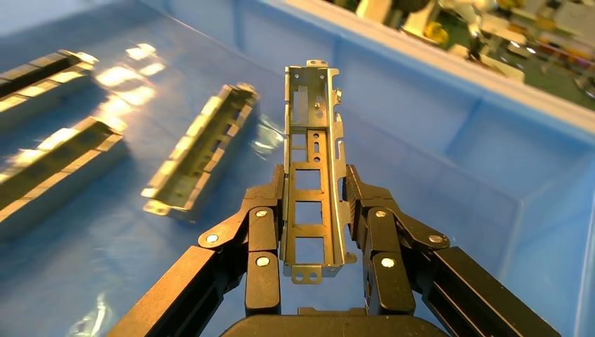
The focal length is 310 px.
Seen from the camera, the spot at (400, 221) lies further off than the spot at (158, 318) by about 0.037 m.
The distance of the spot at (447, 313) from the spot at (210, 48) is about 0.362 m.
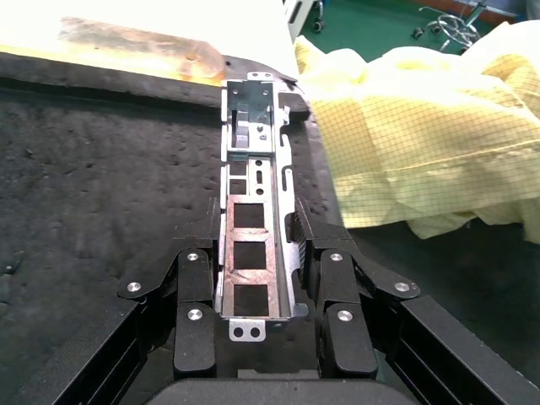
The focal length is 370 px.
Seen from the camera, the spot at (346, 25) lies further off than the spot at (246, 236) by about 2.039 m.
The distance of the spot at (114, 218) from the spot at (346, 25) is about 2.312 m.
